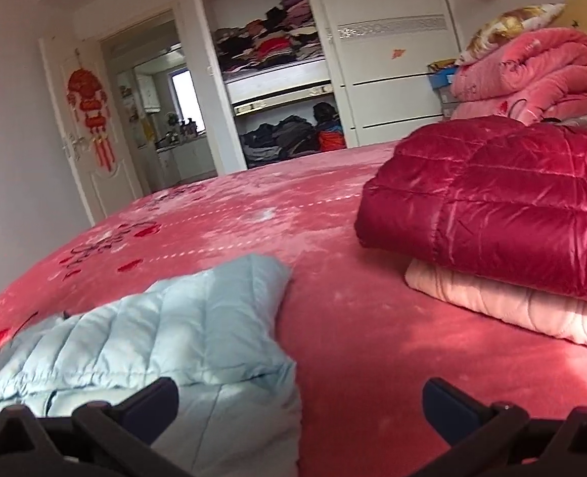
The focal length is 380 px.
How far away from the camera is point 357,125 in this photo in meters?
2.260

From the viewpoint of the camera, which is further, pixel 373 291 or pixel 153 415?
pixel 373 291

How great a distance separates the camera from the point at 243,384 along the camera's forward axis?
24.0 cm

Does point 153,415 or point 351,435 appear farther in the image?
point 351,435

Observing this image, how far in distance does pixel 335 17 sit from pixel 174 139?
9.511 feet

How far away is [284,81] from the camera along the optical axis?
2.260m

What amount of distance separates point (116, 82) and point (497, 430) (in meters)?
3.369

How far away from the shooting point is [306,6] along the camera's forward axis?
6.945 ft

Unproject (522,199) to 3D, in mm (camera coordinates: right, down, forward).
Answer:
(145, -30, 210)

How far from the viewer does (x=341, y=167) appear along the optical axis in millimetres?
1014

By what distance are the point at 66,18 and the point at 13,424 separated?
3339 mm

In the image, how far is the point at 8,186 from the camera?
163.7 cm

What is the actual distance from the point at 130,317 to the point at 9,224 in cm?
190.1

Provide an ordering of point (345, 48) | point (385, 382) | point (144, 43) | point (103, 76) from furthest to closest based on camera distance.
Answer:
point (144, 43)
point (103, 76)
point (345, 48)
point (385, 382)

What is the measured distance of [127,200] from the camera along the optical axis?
8.856ft

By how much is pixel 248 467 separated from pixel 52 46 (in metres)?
2.893

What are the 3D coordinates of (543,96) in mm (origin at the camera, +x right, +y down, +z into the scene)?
(660, -412, 811)

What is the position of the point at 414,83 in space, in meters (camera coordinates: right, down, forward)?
(0.724, -0.976, 2.119)

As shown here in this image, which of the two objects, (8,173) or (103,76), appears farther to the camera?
(103,76)

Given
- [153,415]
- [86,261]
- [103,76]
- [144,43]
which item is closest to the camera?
[153,415]

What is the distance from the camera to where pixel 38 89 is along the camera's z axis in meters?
1.928

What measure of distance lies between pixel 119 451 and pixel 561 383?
24.0 centimetres

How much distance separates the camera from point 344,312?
325mm
